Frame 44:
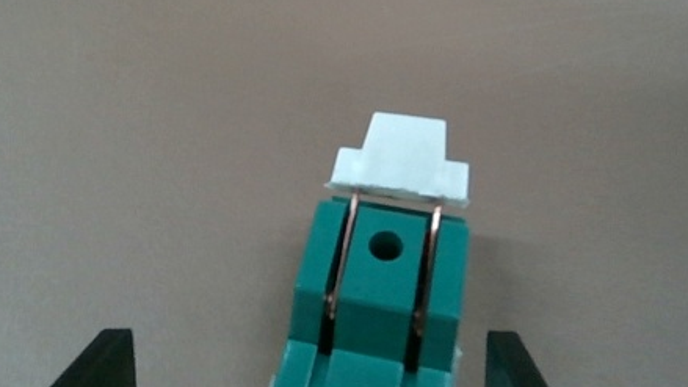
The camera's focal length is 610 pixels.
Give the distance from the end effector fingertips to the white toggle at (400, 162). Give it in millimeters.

61 mm.

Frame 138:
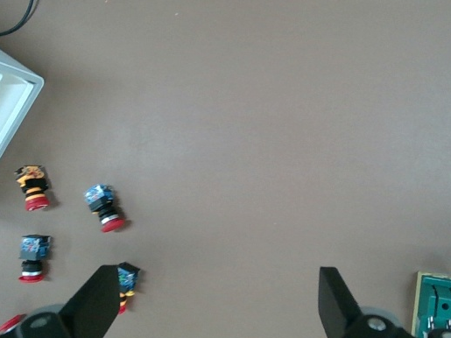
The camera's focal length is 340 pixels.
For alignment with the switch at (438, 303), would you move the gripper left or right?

Right.

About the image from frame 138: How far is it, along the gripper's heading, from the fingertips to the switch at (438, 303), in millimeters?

263 mm.

